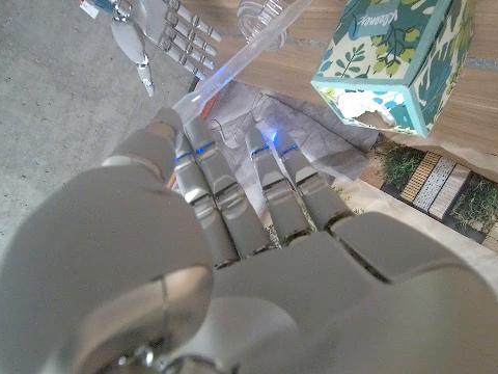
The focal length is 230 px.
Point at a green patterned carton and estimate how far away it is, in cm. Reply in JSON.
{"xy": [387, 74], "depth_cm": 22.2}
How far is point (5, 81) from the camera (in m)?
0.619
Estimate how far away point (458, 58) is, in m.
0.253
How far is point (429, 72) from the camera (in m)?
0.219
